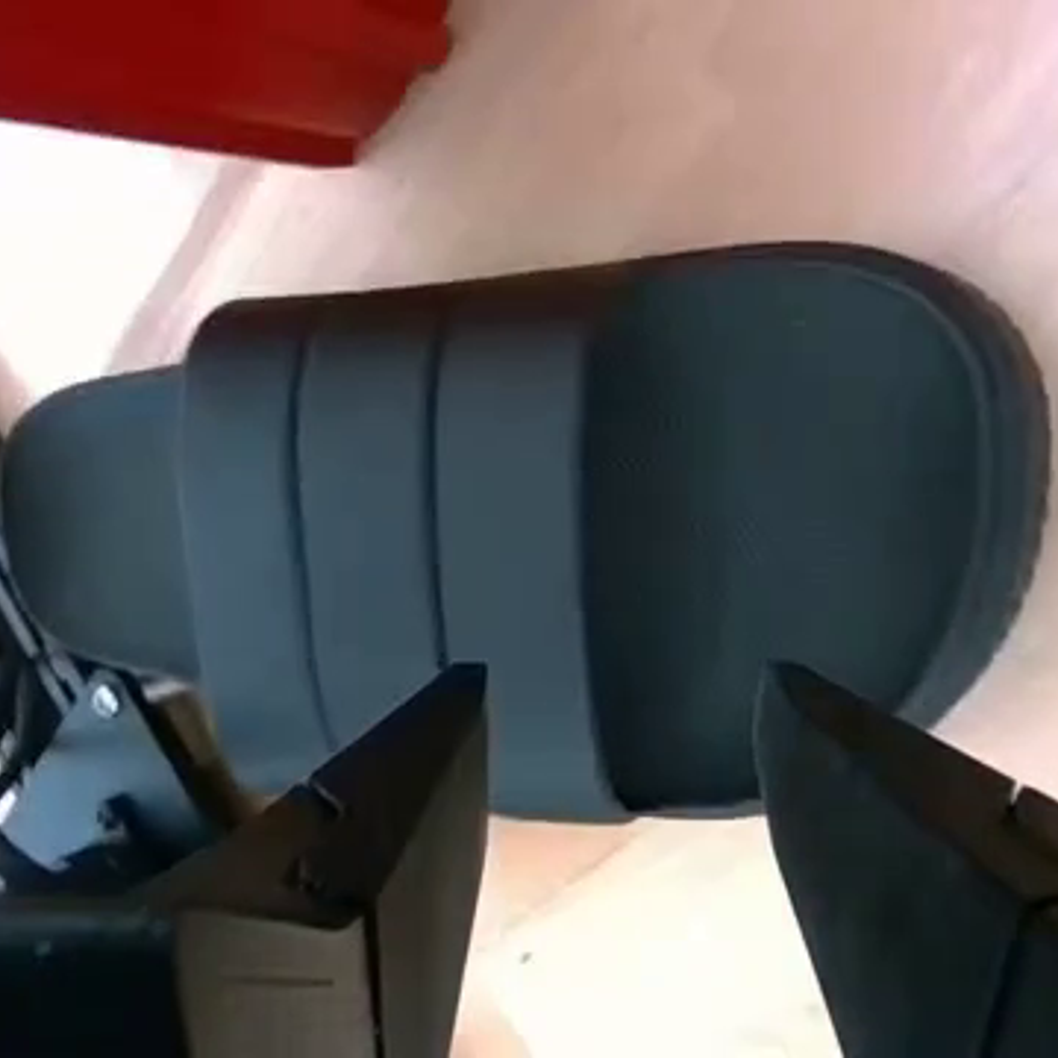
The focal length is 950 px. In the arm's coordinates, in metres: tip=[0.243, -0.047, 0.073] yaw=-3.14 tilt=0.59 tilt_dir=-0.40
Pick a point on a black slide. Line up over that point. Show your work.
Black slide: pixel (627, 480)
Going straight down, the gripper lands at: (596, 704)
Error right in the picture ≈ -0.015 m (as if seen from straight overhead; perspective puts the point's pixel right of the landing spot)
Error up in the picture ≈ 0.023 m
Picture right, in the arm's axes = (cos(yaw), sin(yaw)) = (cos(-3.14), sin(-3.14)) = (-1.000, -0.002)
Picture up, in the arm's axes = (-sin(yaw), cos(yaw)) = (0.002, -1.000)
Move = error right × picture right + error up × picture up = -0.015 × (-1.000, -0.002) + 0.023 × (0.002, -1.000) = (0.015, -0.023) m
Goal = tip + move = (0.243, -0.047) + (0.015, -0.023) = (0.258, -0.070) m
Distance to move = √(0.015² + (-0.023)²) = 0.027 m
Already lined up (within 0.02 m)? 0.027 ≥ 0.02, so no
